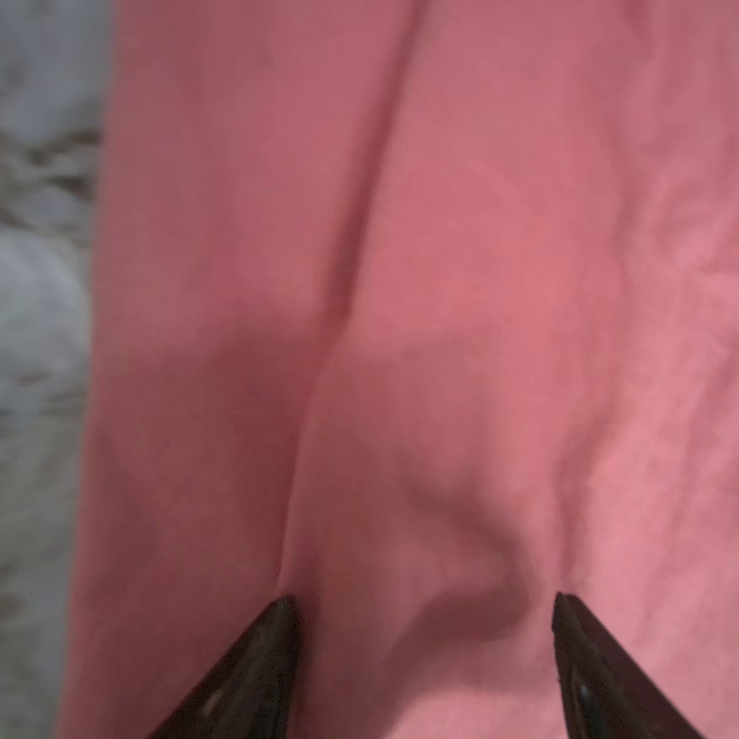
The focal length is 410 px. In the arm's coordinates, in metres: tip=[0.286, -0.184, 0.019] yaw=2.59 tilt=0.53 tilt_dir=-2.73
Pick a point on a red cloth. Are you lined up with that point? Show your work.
Red cloth: at (470, 234)
Going straight down, the gripper lands at: (411, 604)
Error right in the picture ~ 0.014 m
Error up in the picture ~ 0.084 m
Picture right, in the arm's axes = (cos(yaw), sin(yaw)) = (cos(2.59), sin(2.59)) = (-0.852, 0.524)
Picture up, in the arm's axes = (-sin(yaw), cos(yaw)) = (-0.524, -0.852)
Move = error right * picture right + error up * picture up = 0.014 * (-0.852, 0.524) + 0.084 * (-0.524, -0.852) = (-0.056, -0.064) m
Goal = tip + move = (0.286, -0.184) + (-0.056, -0.064) = (0.230, -0.248) m
Length of the move = sqrt((-0.056)**2 + (-0.064)**2) = 0.085 m
Lined up (within 0.02 m)? 0.085 >= 0.02, so no
